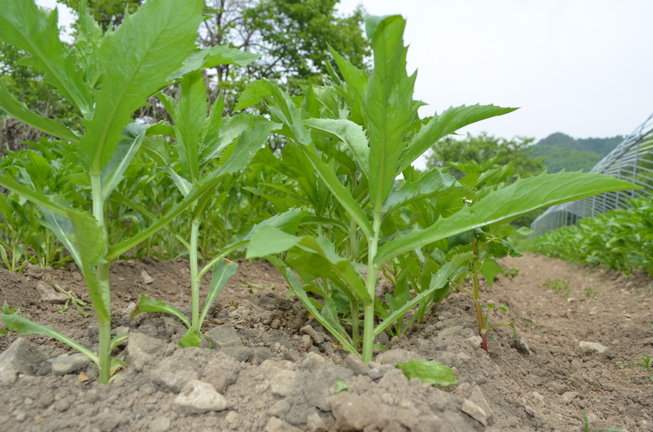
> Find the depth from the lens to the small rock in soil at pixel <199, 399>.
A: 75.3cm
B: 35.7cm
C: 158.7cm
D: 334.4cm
B
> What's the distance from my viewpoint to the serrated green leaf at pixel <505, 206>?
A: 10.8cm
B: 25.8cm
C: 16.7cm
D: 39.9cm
D
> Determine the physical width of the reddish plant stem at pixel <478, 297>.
0.6cm
